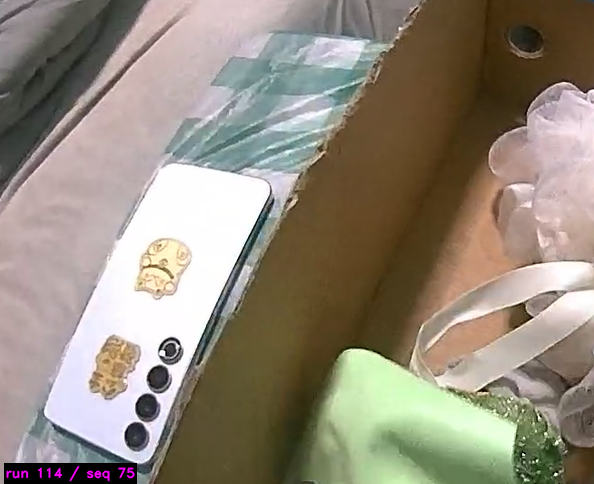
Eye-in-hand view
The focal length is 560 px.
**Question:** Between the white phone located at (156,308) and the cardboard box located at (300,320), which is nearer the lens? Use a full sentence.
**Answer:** Looking at the cardboard box located at (300,320) and the white phone located at (156,308), the camera sits closer to the cardboard box.

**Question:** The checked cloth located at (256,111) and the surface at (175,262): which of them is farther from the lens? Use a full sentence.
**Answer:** When the checked cloth located at (256,111) and the surface at (175,262) are compared by camera distance, the farther is the checked cloth located at (256,111).

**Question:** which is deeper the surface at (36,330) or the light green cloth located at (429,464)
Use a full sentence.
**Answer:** Between the surface at (36,330) and the light green cloth located at (429,464), the greater distance from the camera belongs to the surface at (36,330).

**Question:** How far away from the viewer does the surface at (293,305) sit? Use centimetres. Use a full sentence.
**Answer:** Looking through the camera, the surface at (293,305) is about 17.4 cm away.

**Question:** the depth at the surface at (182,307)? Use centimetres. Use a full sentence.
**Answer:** The range from the camera to the surface at (182,307) is 27.0 cm.

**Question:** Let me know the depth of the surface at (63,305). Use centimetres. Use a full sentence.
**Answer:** The z-distance from the camera to the surface at (63,305) is 61.0 cm.

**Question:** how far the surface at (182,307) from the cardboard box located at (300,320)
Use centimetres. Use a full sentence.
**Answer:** The 3D distance between the surface at (182,307) and the cardboard box located at (300,320) comes to 10.7 cm.

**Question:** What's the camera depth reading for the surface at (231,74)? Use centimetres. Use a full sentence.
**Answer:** Relative to the camera, the surface at (231,74) sits at a depth of 36.2 cm.

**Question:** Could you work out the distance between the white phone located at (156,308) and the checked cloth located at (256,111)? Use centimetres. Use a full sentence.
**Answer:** A string stretched from the white phone located at (156,308) to the checked cloth located at (256,111) would measure 13.4 cm.

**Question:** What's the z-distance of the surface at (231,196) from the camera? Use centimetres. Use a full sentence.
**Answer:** From where the picture was taken, the surface at (231,196) is about 30.0 cm away.

